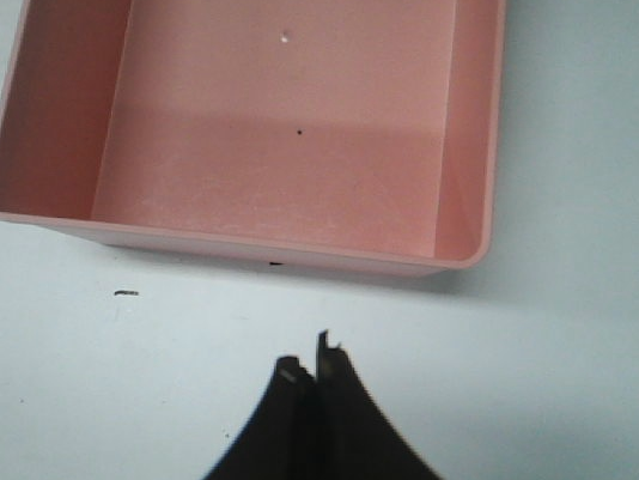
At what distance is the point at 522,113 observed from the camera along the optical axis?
0.387m

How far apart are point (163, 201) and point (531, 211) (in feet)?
0.765

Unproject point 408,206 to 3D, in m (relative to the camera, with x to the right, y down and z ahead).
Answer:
(0.056, -0.021, 0.374)

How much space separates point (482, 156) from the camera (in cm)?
27.9

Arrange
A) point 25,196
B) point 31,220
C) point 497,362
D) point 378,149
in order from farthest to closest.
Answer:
point 378,149 > point 497,362 > point 25,196 > point 31,220

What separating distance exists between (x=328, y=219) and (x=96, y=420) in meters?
0.187

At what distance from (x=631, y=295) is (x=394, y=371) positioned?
0.149m

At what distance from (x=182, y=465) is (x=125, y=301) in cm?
10.5

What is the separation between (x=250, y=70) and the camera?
395 millimetres

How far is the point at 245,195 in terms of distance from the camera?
1.237ft

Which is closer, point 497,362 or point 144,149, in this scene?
point 497,362

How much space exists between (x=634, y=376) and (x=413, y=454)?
32.5 cm

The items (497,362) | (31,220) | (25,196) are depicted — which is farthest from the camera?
(497,362)

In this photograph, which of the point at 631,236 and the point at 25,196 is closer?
the point at 25,196

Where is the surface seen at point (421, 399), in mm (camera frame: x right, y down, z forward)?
(60, 94, 352)

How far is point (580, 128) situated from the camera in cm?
38.3

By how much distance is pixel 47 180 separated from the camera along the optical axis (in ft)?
1.062

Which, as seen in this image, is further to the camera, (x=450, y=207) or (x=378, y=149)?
(x=378, y=149)

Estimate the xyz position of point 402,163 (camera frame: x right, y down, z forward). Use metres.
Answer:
(0.053, -0.049, 0.380)

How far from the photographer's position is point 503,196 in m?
0.376

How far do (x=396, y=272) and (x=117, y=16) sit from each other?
9.75 inches

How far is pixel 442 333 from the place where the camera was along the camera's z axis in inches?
14.15

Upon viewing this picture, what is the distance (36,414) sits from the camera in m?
0.356
